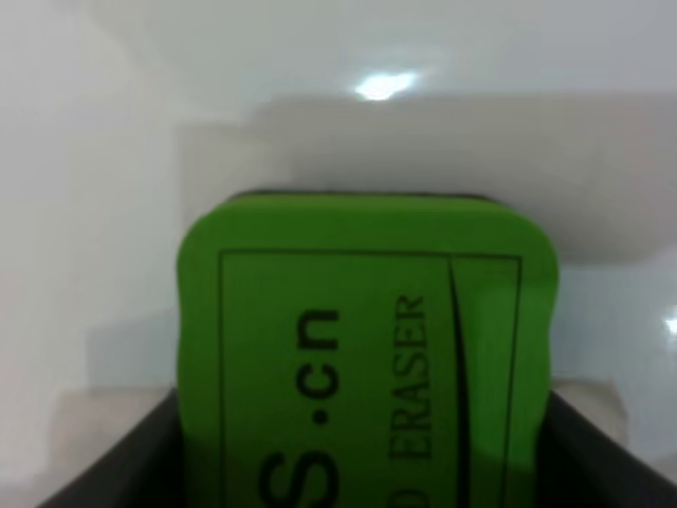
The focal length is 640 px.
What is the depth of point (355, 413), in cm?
9.7
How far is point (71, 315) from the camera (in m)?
0.128
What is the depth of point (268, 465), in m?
0.099
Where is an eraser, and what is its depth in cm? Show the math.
Location: (365, 350)
Opposite edges: (178, 350), (548, 350)
Size in the image = 548 - 178 = 370 px
Real size: about 5.5 cm
Distance from the camera = focal length * real size / size in the image = 640 * 5.5 / 370 = 9.5 cm
